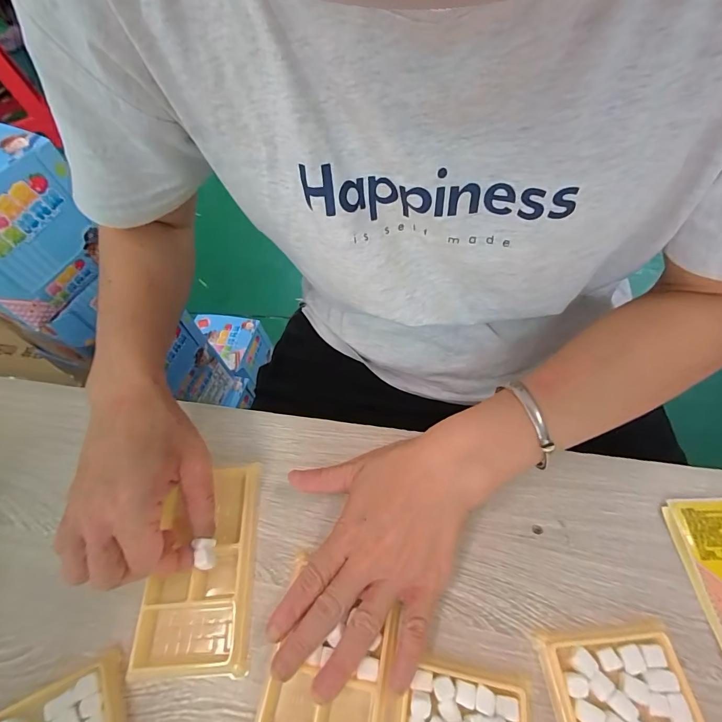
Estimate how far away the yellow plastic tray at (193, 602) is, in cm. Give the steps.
Edge pixels: (218, 467), (204, 676)
Real size ≈ 15.4 cm
Size in the image = √((218 - 204)² + (676 - 467)²) = 209 px
Focal length ≈ 390 px
Distance from the camera = focal length · real size / size in the image = 390 · 15.4 / 209 = 28.7 cm
